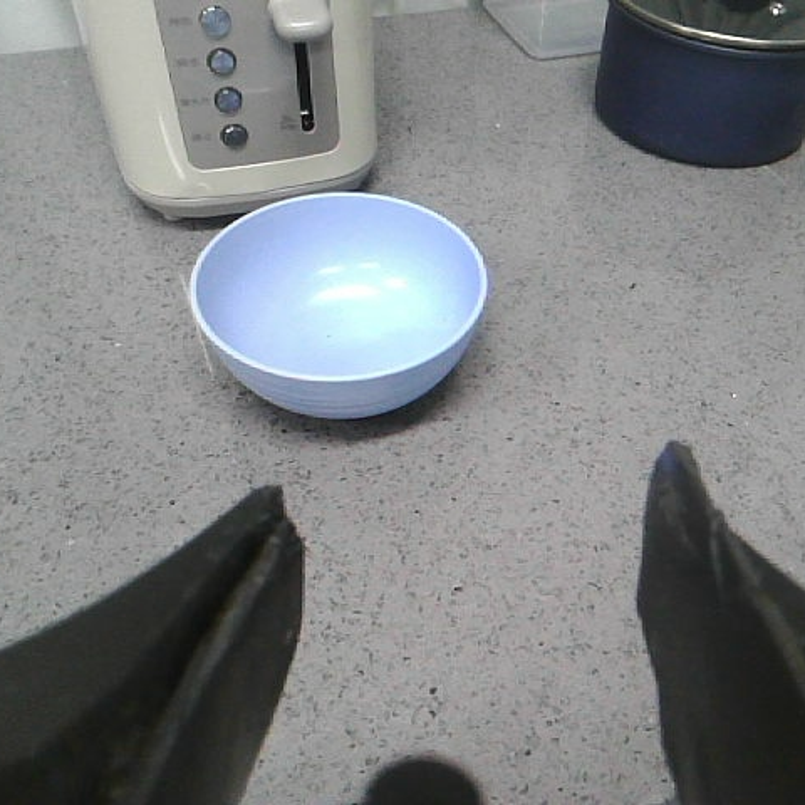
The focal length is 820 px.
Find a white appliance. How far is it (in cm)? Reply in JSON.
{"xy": [240, 101], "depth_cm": 43.3}
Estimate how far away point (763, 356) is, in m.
0.439
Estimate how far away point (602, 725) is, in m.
0.300
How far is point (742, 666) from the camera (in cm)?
8.5
